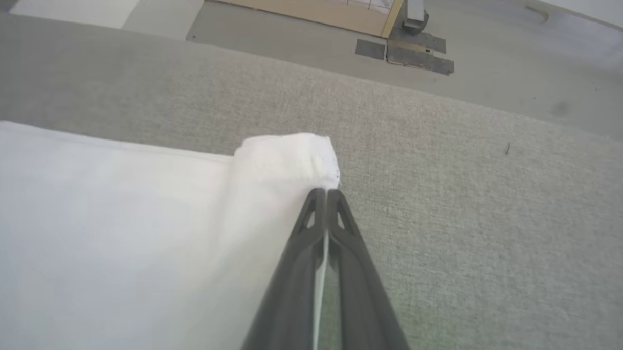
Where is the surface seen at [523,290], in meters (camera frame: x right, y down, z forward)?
(0.099, 0.054, 0.114)

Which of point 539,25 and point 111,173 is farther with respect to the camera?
point 539,25

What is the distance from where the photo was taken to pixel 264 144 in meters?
0.12

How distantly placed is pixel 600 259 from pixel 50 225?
0.26 metres

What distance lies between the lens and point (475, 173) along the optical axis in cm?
13.5

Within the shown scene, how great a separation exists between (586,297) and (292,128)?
169mm

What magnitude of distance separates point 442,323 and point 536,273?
56mm

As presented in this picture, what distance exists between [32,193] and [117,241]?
4.7cm

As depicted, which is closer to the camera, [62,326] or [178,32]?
[62,326]

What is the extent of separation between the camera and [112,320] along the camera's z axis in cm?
9.5

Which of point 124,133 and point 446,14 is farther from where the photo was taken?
point 446,14

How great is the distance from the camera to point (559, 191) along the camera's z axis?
0.448ft

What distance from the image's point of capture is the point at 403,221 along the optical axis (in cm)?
12.1

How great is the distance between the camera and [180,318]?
0.323 feet

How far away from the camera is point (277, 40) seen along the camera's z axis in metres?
0.59

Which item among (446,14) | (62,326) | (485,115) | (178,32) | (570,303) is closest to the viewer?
(62,326)

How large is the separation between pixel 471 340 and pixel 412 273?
0.04 meters

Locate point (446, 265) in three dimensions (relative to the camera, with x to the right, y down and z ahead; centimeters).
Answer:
(6.2, 4.2, 11.5)

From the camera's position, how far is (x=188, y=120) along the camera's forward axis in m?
0.13

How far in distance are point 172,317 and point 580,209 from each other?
21.1 centimetres

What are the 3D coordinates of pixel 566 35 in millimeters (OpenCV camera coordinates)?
(701, -386, 646)

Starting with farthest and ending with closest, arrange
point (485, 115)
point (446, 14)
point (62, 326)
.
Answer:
point (446, 14) → point (485, 115) → point (62, 326)

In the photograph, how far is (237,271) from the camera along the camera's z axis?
10.6 centimetres
